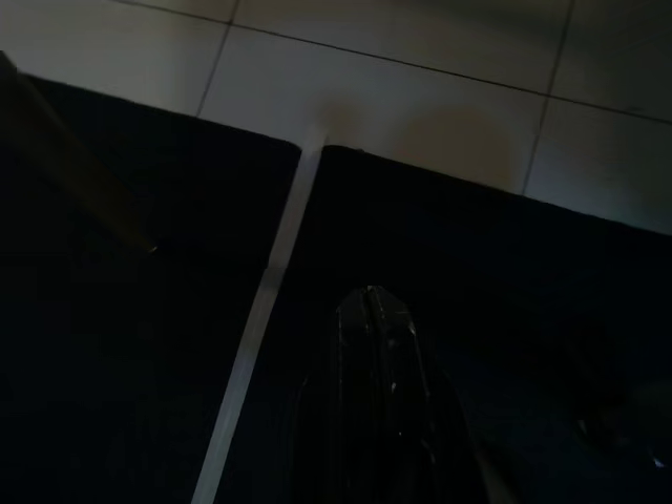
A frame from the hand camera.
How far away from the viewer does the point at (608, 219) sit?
68.0 cm
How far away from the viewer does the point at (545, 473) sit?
61.7 cm
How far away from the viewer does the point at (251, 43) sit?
77.4 cm
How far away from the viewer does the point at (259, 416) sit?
65.8 cm
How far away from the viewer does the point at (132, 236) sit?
65.8 cm
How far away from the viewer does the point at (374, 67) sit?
74.7 cm
